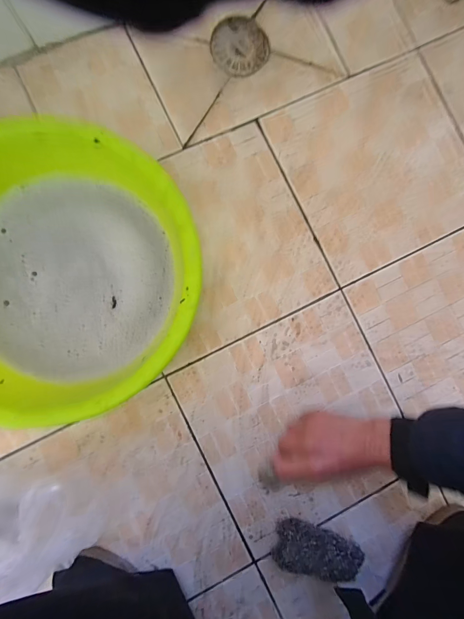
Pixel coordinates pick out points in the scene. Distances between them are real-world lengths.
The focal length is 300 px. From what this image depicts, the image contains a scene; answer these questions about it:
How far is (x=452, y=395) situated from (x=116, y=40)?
776 mm

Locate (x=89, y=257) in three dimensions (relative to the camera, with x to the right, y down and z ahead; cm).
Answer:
(-19.6, -7.1, 41.3)

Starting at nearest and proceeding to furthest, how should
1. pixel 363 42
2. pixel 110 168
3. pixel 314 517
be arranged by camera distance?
pixel 110 168
pixel 314 517
pixel 363 42

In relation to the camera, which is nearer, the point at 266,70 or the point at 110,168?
the point at 110,168

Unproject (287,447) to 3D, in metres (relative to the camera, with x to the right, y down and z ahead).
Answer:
(0.079, 0.195, 0.425)

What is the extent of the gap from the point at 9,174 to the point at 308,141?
0.436m

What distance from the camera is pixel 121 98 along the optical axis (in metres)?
0.471

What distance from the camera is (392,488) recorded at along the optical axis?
473 mm

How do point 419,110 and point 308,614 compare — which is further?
point 419,110

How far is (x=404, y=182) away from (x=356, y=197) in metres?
0.082

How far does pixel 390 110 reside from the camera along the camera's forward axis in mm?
501

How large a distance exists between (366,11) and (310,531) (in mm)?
830

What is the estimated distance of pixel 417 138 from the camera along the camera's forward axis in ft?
1.651

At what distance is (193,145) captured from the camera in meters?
0.476

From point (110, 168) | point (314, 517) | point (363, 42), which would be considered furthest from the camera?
point (363, 42)

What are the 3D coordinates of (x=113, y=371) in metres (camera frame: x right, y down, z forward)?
(-0.157, 0.083, 0.399)

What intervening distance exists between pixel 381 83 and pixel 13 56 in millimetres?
581

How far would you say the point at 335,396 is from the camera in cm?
46.9

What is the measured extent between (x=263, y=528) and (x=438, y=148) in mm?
673

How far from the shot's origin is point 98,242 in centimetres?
41.5

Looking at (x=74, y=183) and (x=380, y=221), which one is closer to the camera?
(x=74, y=183)

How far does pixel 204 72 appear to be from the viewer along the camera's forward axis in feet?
1.599

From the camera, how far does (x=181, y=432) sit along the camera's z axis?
0.447 m
